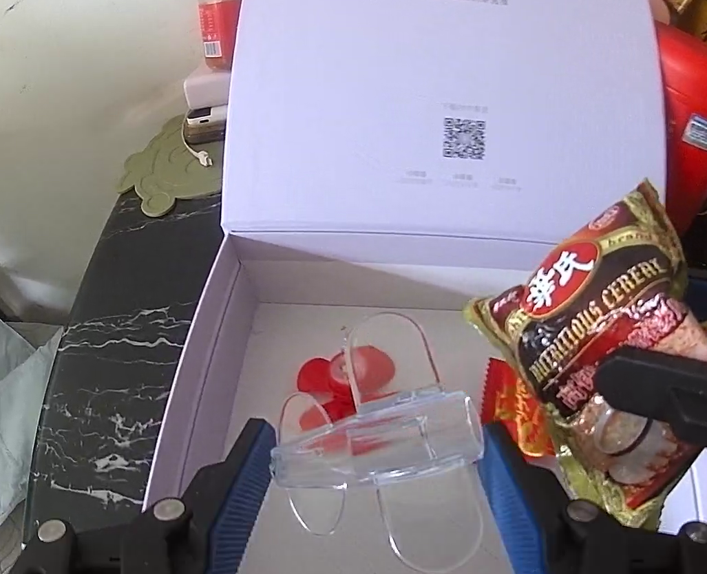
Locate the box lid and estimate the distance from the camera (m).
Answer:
(446, 66), 0.175 m

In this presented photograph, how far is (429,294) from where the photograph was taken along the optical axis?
219mm

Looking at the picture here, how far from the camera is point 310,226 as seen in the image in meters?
0.19

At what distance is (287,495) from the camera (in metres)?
0.17

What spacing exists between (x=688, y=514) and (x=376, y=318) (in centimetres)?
19.0

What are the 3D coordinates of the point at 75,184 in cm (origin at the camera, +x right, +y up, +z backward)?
(-35.6, 13.5, -44.6)

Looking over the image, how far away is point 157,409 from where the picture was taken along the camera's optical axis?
0.664 ft

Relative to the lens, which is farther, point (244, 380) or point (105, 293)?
point (105, 293)

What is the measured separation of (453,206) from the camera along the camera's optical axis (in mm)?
185

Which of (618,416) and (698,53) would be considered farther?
(698,53)

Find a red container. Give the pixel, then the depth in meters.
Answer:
[704,128], 0.166 meters

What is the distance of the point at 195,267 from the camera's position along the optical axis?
0.864 feet

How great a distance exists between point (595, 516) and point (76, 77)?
1.703 ft

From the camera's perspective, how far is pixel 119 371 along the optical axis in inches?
8.54

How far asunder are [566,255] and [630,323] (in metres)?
0.03

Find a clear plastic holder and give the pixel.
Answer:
[374, 448]

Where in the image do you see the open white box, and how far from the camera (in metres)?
(198, 355), 0.166 metres

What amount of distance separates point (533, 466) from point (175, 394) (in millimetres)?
125

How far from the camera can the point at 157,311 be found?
24.3 centimetres

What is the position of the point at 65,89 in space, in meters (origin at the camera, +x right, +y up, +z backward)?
(-0.318, 0.221, -0.348)

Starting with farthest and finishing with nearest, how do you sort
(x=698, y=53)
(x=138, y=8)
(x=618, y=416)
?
1. (x=138, y=8)
2. (x=698, y=53)
3. (x=618, y=416)
